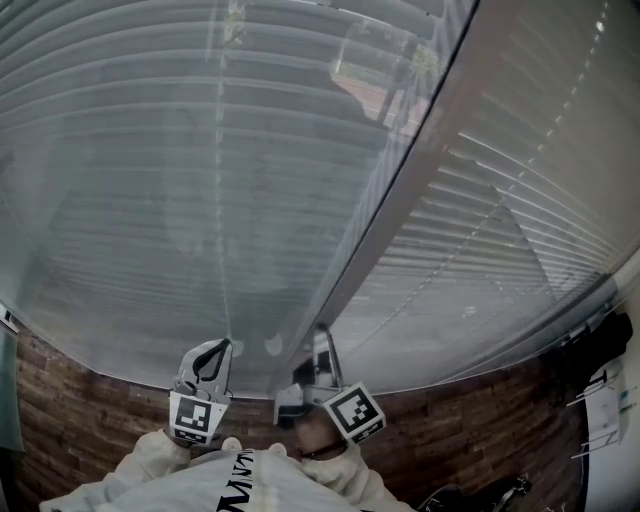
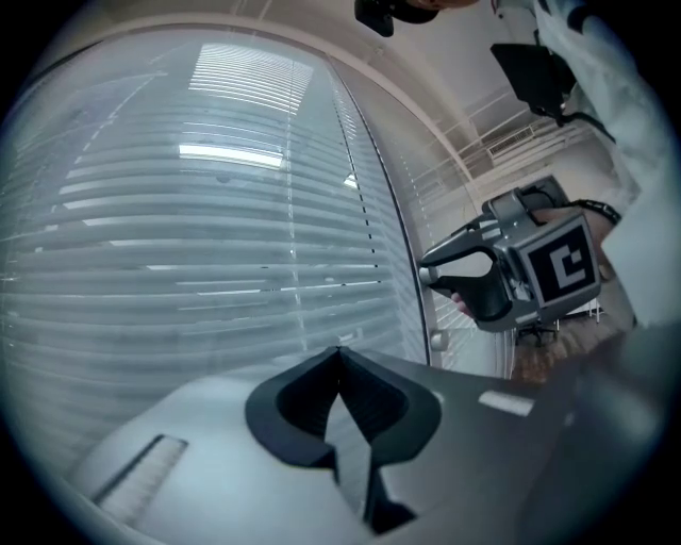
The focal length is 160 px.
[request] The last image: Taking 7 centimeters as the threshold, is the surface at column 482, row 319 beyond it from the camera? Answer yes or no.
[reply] yes
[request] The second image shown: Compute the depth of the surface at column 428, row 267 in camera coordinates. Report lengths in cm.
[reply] 20.4 centimeters
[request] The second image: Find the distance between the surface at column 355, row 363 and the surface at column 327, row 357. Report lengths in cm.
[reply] 1.8 centimeters
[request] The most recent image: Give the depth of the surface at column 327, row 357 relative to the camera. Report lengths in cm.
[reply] 9.2 centimeters
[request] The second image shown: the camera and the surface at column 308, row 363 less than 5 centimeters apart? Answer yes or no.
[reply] no
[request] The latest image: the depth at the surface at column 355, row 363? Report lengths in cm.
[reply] 8.4 centimeters
